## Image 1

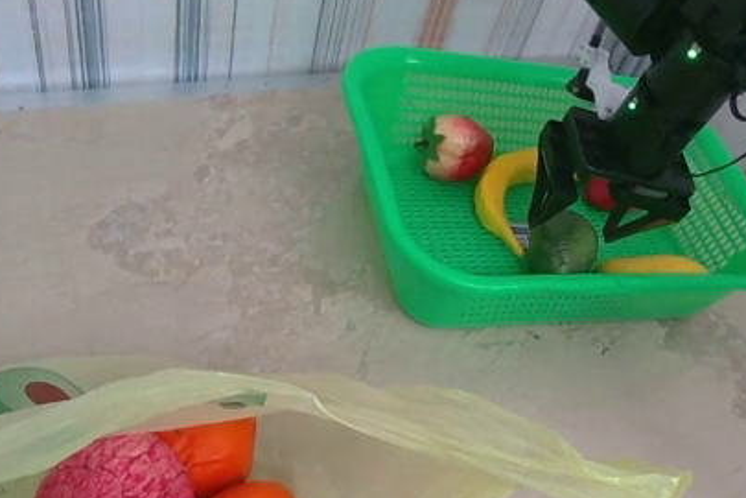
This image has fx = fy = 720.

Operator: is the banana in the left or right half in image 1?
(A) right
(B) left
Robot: A
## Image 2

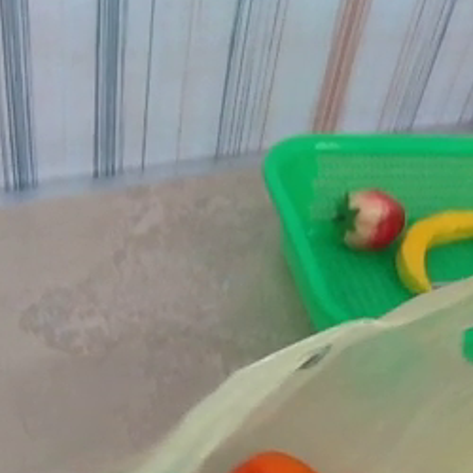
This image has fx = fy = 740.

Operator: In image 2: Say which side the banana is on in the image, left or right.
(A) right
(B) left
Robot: A
